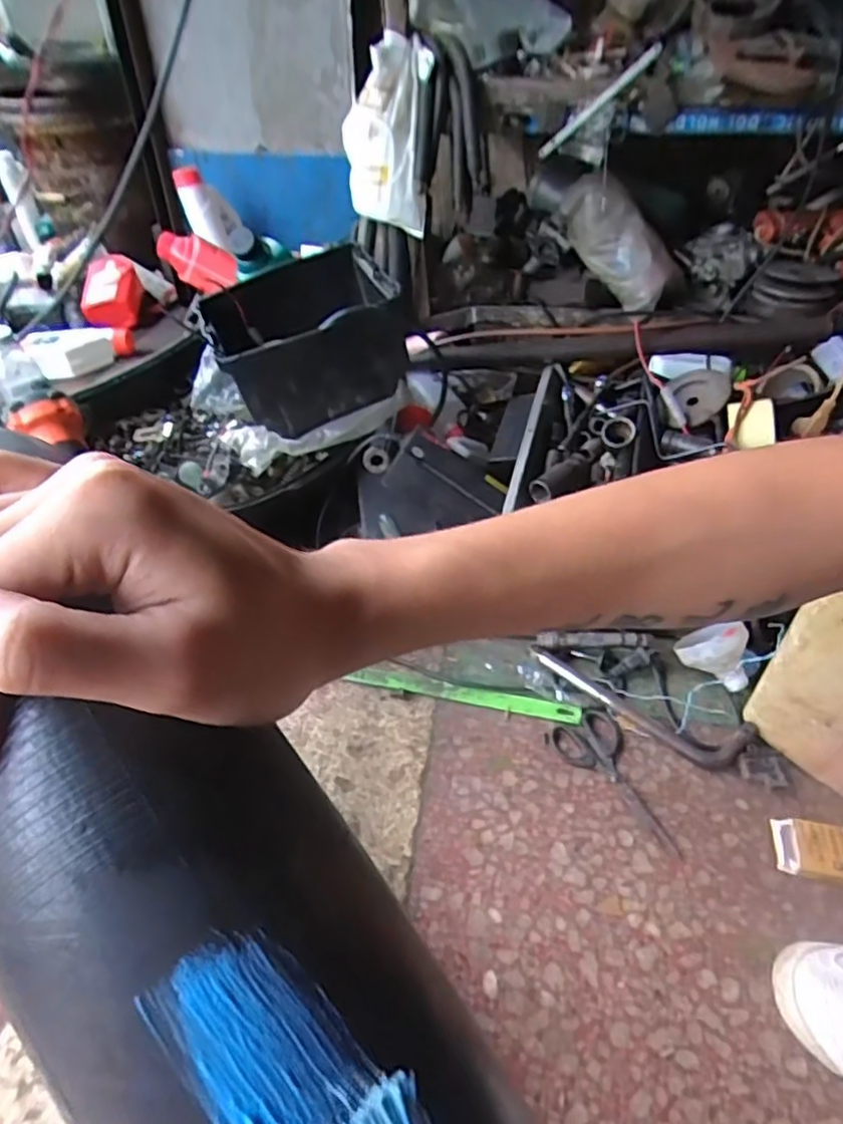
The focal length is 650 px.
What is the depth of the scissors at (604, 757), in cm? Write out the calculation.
Edges: (552, 727), (681, 856)
True size across the view: about 17.5 cm
Size in the image = sqrt((681 - 552)^2 + (856 - 727)^2) = 182 px
Distance from the camera = focal length * true size / size in the image = 650 * 17.5 / 182 = 62.5 cm
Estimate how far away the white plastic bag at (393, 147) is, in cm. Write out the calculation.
Edges: (391, 30), (381, 223)
True size across the view: about 26.1 cm
Size in the image = sqrt((391 - 381)^2 + (223 - 30)^2) = 193 px
Distance from the camera = focal length * true size / size in the image = 650 * 26.1 / 193 = 87.9 cm
